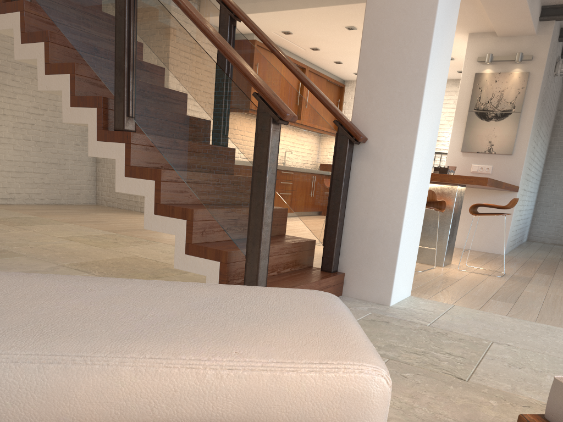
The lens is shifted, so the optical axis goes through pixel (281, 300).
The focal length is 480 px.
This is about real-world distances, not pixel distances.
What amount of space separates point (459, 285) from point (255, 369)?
12.2 ft

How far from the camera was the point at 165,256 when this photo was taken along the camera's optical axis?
409 centimetres

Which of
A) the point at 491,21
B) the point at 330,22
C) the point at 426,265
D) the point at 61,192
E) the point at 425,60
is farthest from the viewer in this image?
the point at 61,192

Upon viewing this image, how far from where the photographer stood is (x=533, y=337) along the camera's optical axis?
2.78 meters

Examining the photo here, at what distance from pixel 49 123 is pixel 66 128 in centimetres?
26

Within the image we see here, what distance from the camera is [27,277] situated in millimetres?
947

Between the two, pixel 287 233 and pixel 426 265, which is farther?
pixel 287 233

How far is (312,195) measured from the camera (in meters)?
3.25

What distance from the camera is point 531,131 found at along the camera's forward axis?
6.16 meters

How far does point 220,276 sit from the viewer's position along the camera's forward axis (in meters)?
2.57

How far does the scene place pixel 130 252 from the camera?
13.5 ft

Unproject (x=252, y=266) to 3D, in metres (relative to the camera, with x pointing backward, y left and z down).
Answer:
(-2.47, 0.15, -0.18)

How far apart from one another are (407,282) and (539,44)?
15.2 ft

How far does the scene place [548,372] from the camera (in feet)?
7.29

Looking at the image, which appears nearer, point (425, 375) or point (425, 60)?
point (425, 375)

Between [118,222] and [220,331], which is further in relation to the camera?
[118,222]

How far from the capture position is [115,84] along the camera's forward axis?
276 cm

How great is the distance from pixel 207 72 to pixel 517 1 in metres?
4.28

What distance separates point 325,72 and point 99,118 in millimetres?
7570

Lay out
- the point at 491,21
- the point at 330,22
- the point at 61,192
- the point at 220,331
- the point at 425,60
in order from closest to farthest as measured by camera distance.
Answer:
the point at 220,331 → the point at 425,60 → the point at 491,21 → the point at 330,22 → the point at 61,192

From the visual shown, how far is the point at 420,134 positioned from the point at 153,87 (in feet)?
5.23

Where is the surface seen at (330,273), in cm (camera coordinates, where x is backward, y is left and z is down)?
(-320, -33, -18)

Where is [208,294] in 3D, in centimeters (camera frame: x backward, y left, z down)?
(-97, 15, -1)
